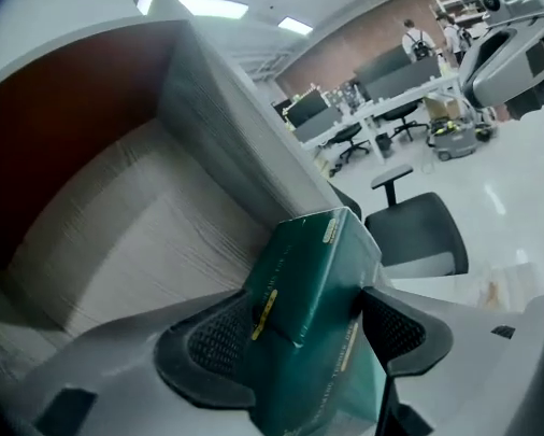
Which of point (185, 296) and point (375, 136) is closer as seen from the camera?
point (185, 296)

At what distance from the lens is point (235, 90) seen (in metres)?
0.118

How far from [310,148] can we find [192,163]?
7.767 feet

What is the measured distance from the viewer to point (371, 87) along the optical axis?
1.260m

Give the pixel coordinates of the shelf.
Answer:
(108, 226)

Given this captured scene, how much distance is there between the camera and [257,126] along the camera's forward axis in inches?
5.41

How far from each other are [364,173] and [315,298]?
8.049ft

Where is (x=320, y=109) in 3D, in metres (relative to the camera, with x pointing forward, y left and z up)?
(1.826, -0.599, 1.445)

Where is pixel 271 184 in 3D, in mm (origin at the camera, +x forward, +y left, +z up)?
(181, 1, 37)

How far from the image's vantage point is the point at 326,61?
3.015 metres

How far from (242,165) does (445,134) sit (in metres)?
1.948

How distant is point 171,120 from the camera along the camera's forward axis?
0.173 metres

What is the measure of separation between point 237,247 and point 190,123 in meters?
0.164

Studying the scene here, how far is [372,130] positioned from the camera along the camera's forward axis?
202.3cm

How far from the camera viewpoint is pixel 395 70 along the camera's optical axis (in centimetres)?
98.9

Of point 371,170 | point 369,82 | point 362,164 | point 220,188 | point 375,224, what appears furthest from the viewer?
point 362,164

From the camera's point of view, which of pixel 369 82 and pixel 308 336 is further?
pixel 369 82

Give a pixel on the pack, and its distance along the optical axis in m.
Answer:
(317, 258), 0.088 m

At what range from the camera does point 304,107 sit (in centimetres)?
191.2
